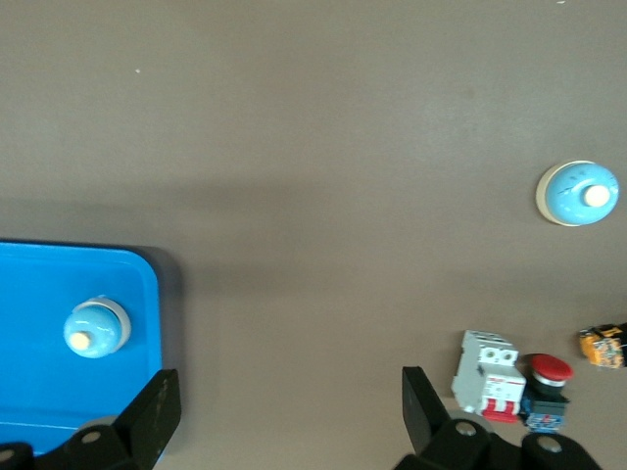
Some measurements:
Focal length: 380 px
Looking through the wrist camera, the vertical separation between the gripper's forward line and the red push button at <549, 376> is 0.11 metres down.
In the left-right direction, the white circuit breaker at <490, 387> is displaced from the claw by 0.18 metres right.
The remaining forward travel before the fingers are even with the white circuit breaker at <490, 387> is 0.18 metres.
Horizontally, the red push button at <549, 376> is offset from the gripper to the right.
